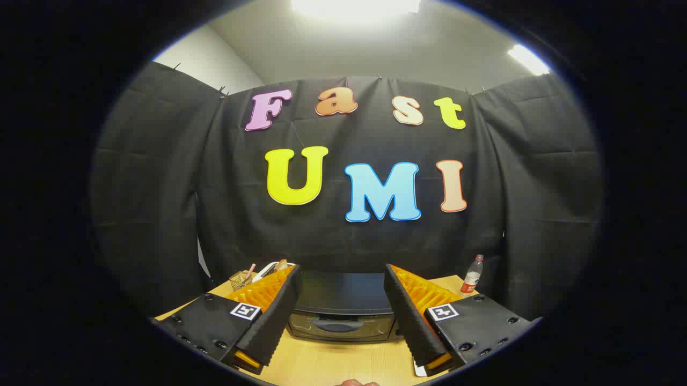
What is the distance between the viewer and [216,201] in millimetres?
712

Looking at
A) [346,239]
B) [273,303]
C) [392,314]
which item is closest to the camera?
[273,303]

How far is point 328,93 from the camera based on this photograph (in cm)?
79.4

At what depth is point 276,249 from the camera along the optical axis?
709mm

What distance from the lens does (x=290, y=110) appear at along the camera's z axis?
0.776 m

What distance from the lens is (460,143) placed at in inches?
31.22

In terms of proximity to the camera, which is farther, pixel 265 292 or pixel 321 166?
pixel 321 166

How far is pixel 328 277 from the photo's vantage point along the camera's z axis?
45.3 centimetres

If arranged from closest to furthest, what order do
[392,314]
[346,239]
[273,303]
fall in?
[273,303]
[392,314]
[346,239]

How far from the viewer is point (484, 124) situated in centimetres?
79.8

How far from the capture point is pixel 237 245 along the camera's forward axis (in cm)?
69.9

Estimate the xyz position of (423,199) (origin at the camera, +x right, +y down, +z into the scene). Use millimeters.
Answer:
(351, 20, 753)

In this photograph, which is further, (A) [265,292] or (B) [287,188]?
(B) [287,188]

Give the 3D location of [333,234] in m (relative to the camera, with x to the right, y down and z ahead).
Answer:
(-0.066, 0.190, 0.726)

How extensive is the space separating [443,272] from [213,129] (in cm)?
162.8

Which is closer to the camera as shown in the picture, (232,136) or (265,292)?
(265,292)

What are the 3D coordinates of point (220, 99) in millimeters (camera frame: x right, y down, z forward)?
(-886, -762, 745)

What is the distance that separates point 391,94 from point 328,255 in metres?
1.041

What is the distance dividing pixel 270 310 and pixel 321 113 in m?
0.907

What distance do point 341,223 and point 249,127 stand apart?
76.4 cm

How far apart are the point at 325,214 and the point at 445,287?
0.676m

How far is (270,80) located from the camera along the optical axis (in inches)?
32.82

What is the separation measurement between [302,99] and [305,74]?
0.323 metres
